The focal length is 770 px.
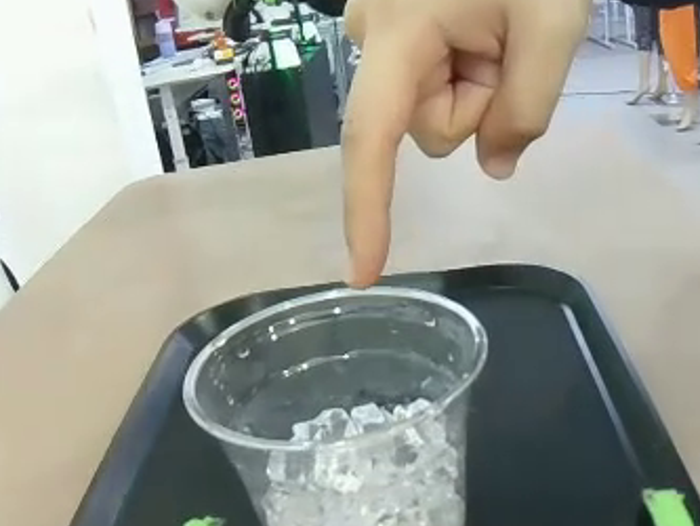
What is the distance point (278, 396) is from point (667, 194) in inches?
16.81

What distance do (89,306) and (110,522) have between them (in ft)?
0.932

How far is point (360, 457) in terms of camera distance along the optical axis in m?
0.189

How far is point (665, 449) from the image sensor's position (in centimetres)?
28.7

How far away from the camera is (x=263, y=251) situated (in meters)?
0.603

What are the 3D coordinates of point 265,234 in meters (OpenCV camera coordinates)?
(-0.070, -0.024, 0.639)

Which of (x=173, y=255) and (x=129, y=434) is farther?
(x=173, y=255)

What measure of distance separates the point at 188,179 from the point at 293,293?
41.9 centimetres

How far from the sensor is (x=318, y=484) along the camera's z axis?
194 mm

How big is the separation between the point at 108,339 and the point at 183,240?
7.23 inches

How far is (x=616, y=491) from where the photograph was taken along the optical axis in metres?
0.280

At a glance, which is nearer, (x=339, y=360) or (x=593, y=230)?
(x=339, y=360)

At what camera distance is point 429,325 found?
233 mm

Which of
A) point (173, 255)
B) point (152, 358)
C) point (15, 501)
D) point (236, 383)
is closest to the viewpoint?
point (236, 383)

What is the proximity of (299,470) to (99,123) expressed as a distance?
5.846 feet

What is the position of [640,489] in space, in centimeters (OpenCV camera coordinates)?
(11.4, 8.8, 27.8)

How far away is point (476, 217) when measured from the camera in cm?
58.9

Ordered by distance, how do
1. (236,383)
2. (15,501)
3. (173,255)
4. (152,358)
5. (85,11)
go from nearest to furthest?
(236,383) < (15,501) < (152,358) < (173,255) < (85,11)

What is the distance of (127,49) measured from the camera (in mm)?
1912

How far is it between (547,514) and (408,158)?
53.9 cm

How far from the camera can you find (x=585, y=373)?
360 millimetres

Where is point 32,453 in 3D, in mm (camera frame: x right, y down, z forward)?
(-175, 104, 388)

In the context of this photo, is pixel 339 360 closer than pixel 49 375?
Yes
